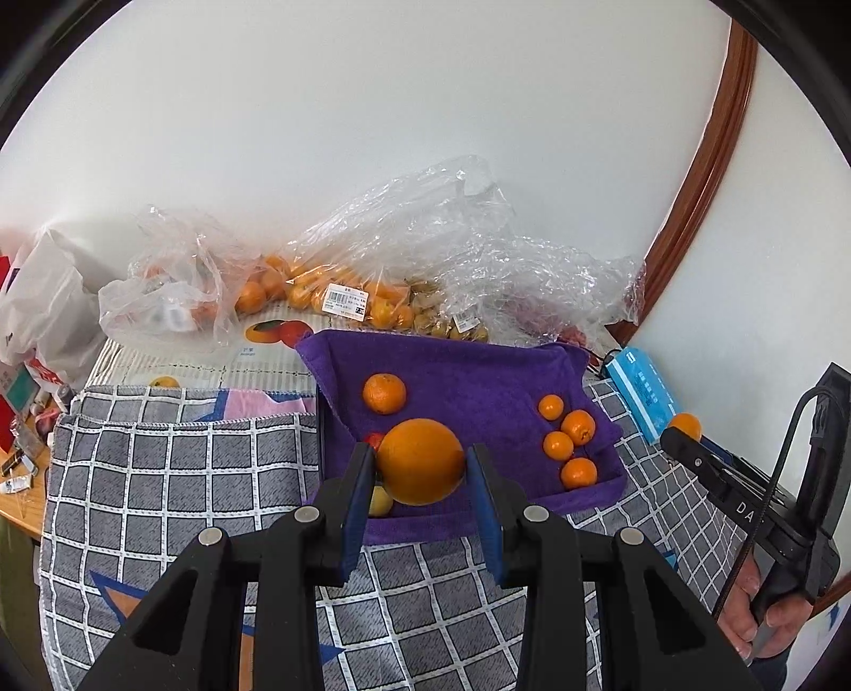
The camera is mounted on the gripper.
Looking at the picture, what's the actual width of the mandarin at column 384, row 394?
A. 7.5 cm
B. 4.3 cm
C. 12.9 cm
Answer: B
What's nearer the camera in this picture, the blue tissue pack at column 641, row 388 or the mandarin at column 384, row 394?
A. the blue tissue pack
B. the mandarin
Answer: B
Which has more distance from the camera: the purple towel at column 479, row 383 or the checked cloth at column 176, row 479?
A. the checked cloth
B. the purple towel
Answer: B
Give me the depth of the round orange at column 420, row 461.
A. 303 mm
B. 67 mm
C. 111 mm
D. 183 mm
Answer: C
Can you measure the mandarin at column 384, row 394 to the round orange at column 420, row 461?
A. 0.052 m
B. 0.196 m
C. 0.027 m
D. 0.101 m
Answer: B
